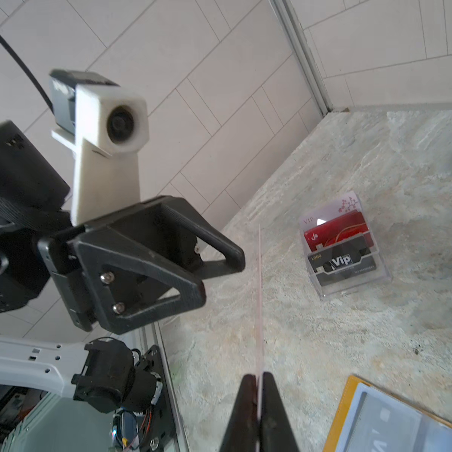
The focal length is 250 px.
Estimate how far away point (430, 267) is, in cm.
33.3
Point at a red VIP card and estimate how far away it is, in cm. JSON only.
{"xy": [344, 226], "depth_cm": 38.2}
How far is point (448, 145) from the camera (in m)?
0.427
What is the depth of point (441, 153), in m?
0.426
